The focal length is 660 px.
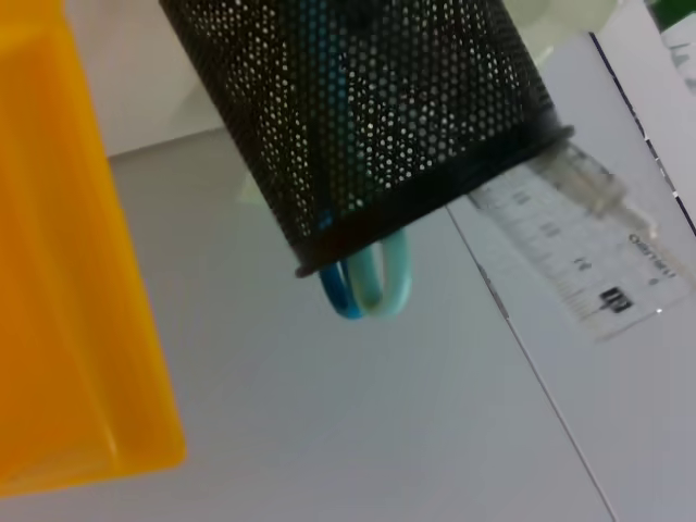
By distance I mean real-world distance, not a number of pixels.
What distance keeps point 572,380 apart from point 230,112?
0.456 metres

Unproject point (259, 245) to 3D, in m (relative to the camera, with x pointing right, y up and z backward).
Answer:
(-0.059, 0.011, -0.402)

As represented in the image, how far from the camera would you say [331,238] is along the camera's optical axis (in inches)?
5.93

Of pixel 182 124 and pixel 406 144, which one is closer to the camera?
pixel 406 144

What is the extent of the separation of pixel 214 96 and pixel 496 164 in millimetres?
72

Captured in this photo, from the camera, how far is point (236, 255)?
0.394 m

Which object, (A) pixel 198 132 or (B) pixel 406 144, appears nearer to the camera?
(B) pixel 406 144

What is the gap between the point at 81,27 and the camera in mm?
214

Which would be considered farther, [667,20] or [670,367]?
[670,367]

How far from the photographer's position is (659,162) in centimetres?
78.3

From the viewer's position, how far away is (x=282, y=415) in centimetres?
38.0

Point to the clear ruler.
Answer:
(575, 240)

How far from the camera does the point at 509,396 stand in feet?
1.607

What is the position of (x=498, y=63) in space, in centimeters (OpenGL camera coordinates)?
(3.4, 4.7, -15.6)

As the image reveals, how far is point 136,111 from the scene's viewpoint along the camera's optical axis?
0.314 m

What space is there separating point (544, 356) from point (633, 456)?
0.123 metres

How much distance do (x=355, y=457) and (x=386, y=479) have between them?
1.02 inches

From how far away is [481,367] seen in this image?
48.2 centimetres

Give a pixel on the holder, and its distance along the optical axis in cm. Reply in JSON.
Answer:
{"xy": [381, 108], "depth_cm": 14.5}
